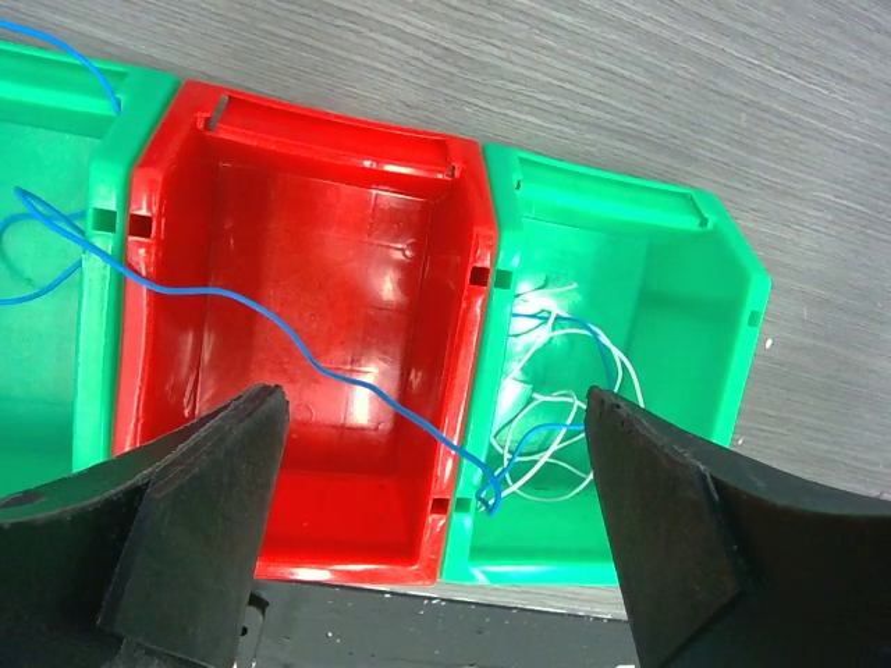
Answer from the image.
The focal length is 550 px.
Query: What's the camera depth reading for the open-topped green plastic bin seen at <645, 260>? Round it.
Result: 29 cm
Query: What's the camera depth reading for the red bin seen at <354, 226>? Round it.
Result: 25 cm
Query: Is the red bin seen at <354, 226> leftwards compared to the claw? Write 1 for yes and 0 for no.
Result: 1
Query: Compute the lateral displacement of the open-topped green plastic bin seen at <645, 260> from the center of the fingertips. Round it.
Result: right 11 cm
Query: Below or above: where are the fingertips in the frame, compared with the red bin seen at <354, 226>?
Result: below
